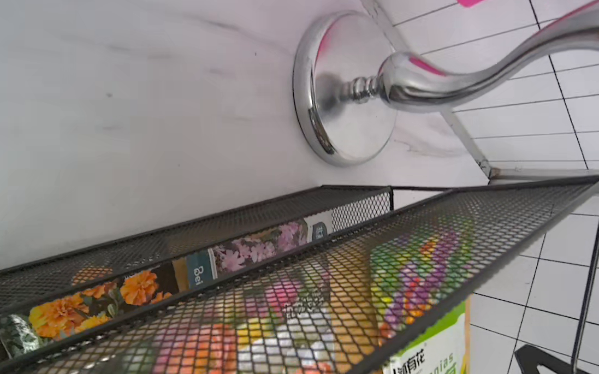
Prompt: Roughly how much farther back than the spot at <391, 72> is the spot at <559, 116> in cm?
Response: Approximately 18.4 cm.

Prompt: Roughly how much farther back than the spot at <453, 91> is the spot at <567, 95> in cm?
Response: Approximately 16.2 cm.

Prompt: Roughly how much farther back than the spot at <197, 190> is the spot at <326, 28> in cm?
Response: Approximately 6.5 cm.

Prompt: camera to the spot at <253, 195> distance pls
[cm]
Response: Approximately 35.0 cm.

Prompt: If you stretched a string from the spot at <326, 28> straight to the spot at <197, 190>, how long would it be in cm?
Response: Approximately 19.4 cm.

